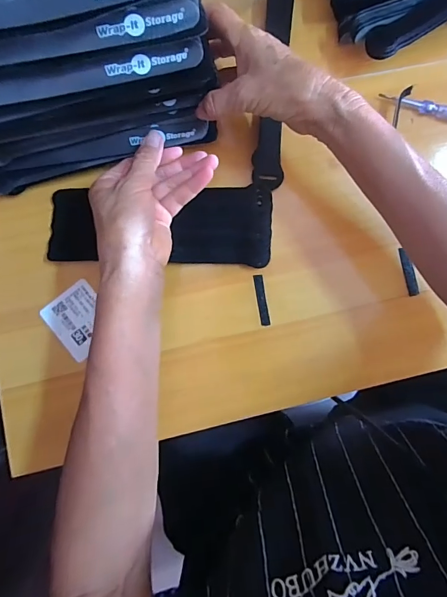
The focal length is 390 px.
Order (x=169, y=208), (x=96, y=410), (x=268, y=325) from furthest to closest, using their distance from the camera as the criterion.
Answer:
1. (x=268, y=325)
2. (x=169, y=208)
3. (x=96, y=410)

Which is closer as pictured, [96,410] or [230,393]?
[96,410]

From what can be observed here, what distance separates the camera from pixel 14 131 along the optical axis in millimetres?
295

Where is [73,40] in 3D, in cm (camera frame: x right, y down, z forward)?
(-9.8, -17.0, 23.5)

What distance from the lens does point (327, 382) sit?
1.240ft

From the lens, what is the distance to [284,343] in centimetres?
37.8

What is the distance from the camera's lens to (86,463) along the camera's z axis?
29.1cm

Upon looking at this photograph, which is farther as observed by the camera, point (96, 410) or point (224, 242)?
point (224, 242)

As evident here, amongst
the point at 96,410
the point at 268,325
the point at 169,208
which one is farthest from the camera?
the point at 268,325

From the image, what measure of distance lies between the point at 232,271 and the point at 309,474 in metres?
0.178

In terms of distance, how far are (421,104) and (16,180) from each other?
0.389 m

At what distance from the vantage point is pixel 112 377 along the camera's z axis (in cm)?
29.0

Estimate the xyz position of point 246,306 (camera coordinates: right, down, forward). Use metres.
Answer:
(0.023, 0.004, 0.370)

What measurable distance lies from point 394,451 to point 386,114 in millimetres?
308

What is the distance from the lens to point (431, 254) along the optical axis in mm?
274

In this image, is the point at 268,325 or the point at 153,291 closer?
the point at 153,291

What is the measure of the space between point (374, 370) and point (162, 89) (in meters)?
0.312

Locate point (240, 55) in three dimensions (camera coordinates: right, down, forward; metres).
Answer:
(0.013, -0.182, 0.262)

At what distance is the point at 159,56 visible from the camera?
248 millimetres

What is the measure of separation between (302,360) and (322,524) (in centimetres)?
12.9

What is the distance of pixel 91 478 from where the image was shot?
291mm

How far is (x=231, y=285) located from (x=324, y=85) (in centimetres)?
19.2

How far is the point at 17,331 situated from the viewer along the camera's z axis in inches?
14.56
